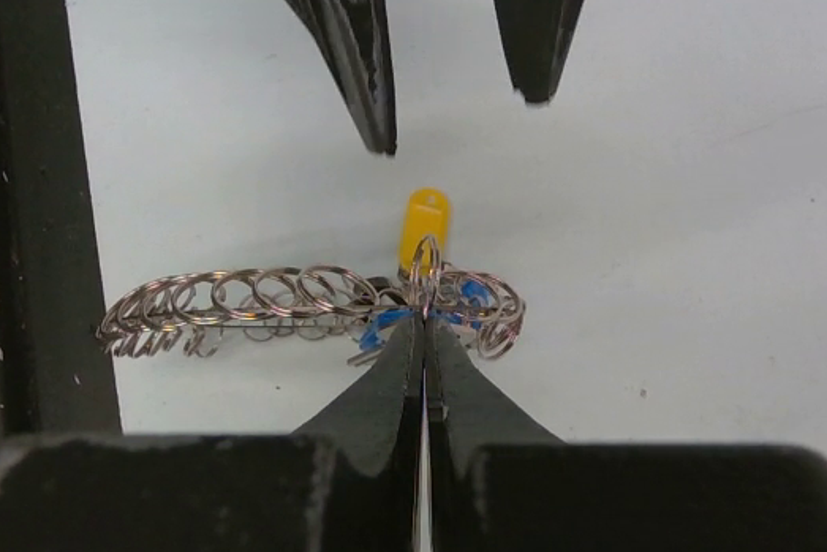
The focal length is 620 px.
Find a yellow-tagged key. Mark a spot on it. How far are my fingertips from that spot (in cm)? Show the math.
Where the fingertips would meet: at (424, 330), depth ≈ 14.9 cm
Yellow-tagged key: at (427, 215), depth ≈ 31.6 cm
Forward = object depth - fingertip depth = 31.6 - 14.9 = 16.7 cm
Right of the fingertips ≈ 0.0 cm
Down from the fingertips ≈ -3.9 cm
Total distance = sqrt(forward^2 + right^2 + down^2) = sqrt(16.7^2 + 0.0^2 + (-3.9)^2) = 17.1 cm
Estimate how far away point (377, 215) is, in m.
0.32
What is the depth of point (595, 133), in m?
0.36
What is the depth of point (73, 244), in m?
0.28
